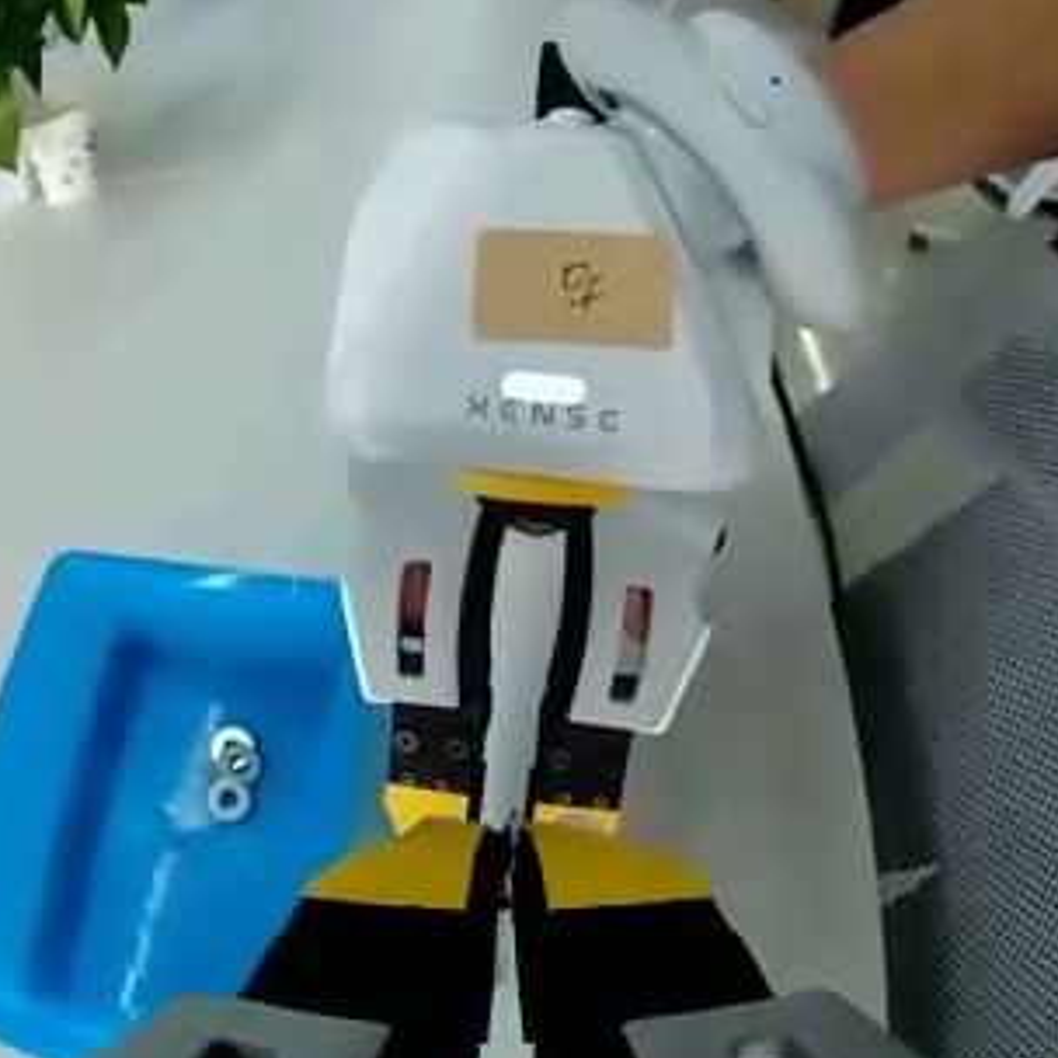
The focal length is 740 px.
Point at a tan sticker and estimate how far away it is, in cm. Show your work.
Location: (544, 283)
Edge pixels: (475, 284), (674, 291)
Size in pixels = √((674 - 475)² + (291 - 284)²) = 199 px
True size ≈ 2.5 cm
Depth = focal length · true size / size in pixels = 740 · 2.5 / 199 = 9.3 cm
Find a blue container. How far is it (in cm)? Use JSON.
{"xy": [95, 899], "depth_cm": 19.6}
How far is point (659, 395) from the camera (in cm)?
9.0
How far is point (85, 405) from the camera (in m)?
0.347
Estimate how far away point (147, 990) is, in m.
0.179
